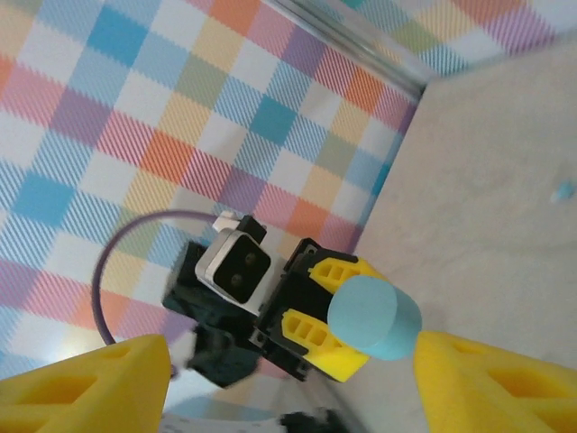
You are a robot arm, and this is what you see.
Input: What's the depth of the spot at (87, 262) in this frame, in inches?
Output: 28.3 inches.
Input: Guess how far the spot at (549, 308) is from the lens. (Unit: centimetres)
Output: 42.1 centimetres.
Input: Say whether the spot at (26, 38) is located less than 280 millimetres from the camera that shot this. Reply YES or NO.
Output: NO.
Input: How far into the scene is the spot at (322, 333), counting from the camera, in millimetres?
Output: 228 millimetres.
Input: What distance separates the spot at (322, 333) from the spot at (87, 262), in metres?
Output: 0.651 metres.
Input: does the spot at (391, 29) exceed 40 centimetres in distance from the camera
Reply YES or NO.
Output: YES.
